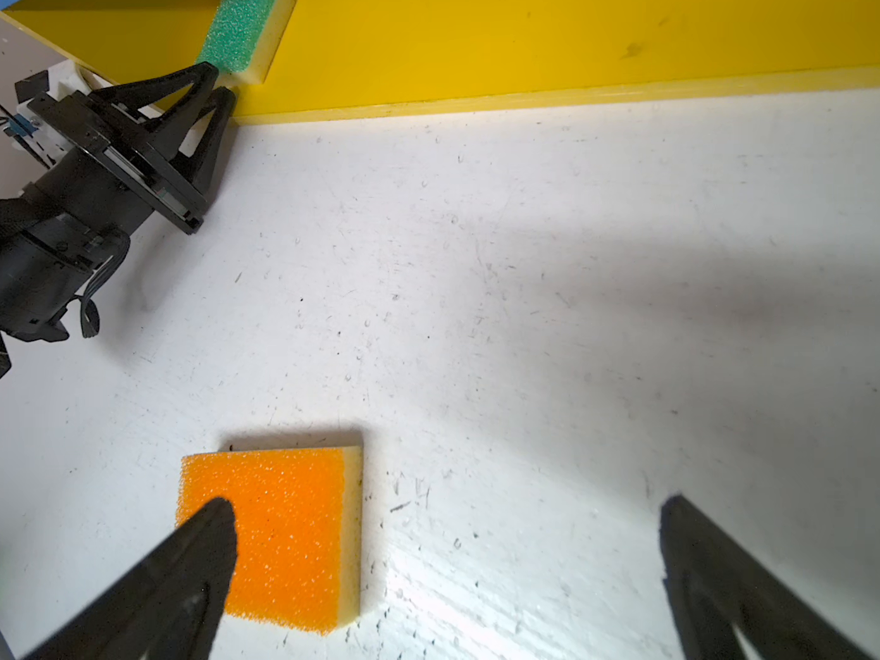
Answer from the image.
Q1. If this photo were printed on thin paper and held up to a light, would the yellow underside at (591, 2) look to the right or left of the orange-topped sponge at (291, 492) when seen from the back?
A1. left

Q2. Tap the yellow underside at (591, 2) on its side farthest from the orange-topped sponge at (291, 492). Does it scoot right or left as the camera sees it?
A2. left

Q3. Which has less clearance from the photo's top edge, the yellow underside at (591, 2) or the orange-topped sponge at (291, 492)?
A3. the yellow underside

